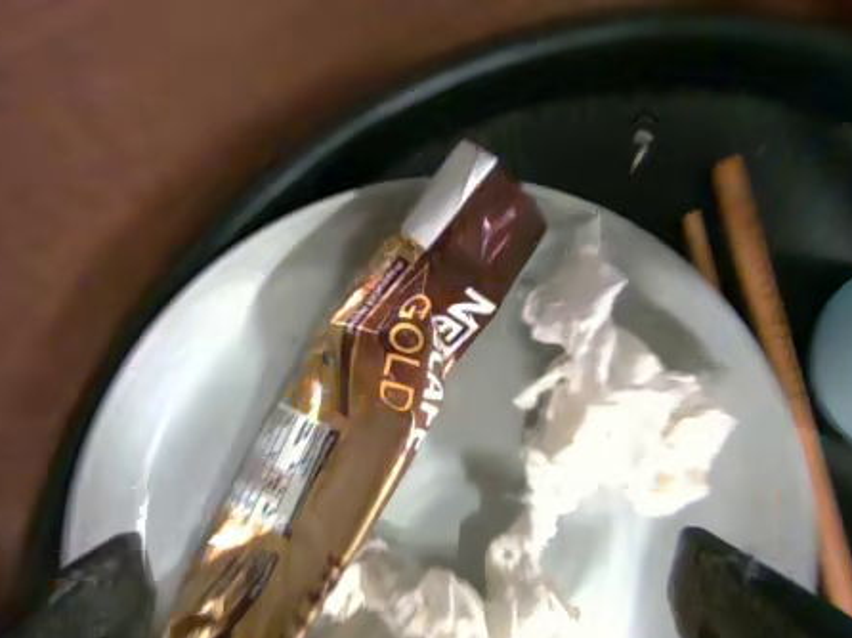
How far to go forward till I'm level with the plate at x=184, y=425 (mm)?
61 millimeters.

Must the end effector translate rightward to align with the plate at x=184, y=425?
No.

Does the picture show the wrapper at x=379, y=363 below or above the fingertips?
Above.

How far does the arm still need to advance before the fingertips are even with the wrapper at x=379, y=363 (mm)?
63 millimeters.

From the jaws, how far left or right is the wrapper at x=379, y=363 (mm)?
8 millimeters left.

